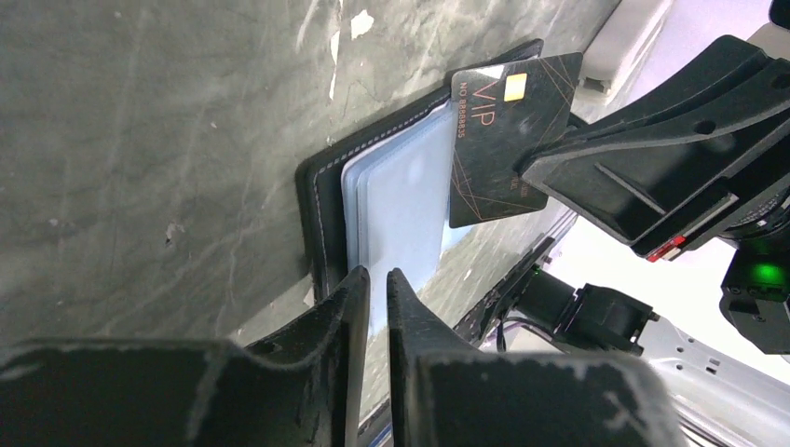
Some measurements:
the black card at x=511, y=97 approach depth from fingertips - 6.5 cm
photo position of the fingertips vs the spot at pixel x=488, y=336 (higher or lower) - higher
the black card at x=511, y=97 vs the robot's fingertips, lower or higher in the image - higher
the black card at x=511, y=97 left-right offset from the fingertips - 5.4 cm right
